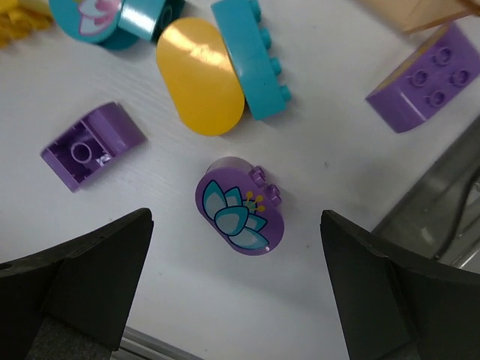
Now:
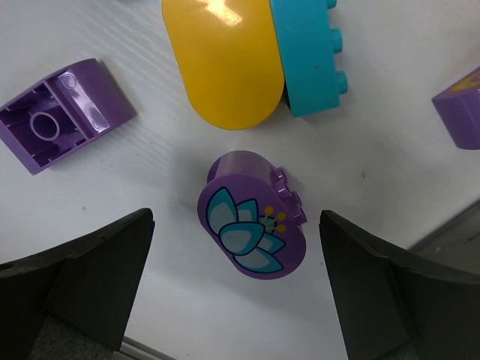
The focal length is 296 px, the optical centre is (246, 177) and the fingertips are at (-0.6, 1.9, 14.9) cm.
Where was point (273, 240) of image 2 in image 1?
[256, 219]
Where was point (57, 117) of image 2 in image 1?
[90, 145]
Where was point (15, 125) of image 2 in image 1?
[61, 155]
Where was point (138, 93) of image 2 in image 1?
[146, 123]
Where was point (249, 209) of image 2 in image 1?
[234, 195]
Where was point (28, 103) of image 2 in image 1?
[70, 138]
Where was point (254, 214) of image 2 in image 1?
[239, 199]
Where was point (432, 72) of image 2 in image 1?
[360, 78]
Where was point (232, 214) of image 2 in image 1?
[222, 201]
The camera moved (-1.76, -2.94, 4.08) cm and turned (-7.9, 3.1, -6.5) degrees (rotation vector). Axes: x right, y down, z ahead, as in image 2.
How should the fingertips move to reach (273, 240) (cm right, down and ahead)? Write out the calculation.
Same point in image 1: (256, 219)
Lens distortion: small
With the camera's turn undone = (256, 219) rotated by (7.9, -3.1, 6.5) degrees = (238, 178)
Shift in y = 178 − 240 = -62 px
Pixels from centre = 178 − 177 = 1 px
Depth = (focal length × move down − pixels from centre × move ahead) ÷ shift = (296 × (-2.94) − 1 × 4.08) ÷ (-62) = (-870.24 − 4.08) ÷ (-62) = -874.32 ÷ (-62) = 14.1 cm
Right of the camera = (x − centre x) × depth ÷ focal length = (273 − 246) × 14.1 ÷ 296 = 1.3 cm
Down from the camera = (y − centre y) × depth ÷ focal length = (240 − 177) × 14.1 ÷ 296 = 3.0 cm
Offset = (right, down, depth) − fingertips = (1.3, 3.0, 14.1) − (-0.6, 1.9, 14.9) = (1.9, 1.1, -0.8) cm
Is that point where the fingertips would close? yes
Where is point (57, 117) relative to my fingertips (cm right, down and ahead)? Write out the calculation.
Same point in image 1: (90, 145)
Lens distortion: small
With the camera's turn undone = (90, 145) rotated by (7.9, -3.1, 6.5) degrees = (71, 81)
Shift in y = 81 − 117 = -36 px
Pixels from centre = 81 − 177 = -96 px
Depth = (focal length × move down − pixels from centre × move ahead) ÷ shift = (296 × (-2.94) − (-96) × 4.08) ÷ (-36) = (-870.24 − (-391.68)) ÷ (-36) = -478.56 ÷ (-36) = 13.3 cm
Right of the camera = (x − centre x) × depth ÷ focal length = (57 − 246) × 13.3 ÷ 296 = -8.5 cm
Down from the camera = (y − centre y) × depth ÷ focal length = (117 − 177) × 13.3 ÷ 296 = -2.7 cm
Offset = (right, down, depth) − fingertips = (-8.5, -2.7, 13.3) − (-0.6, 1.9, 14.9) = (-7.9, -4.6, -1.6) cm
Is that point where the fingertips would close? no
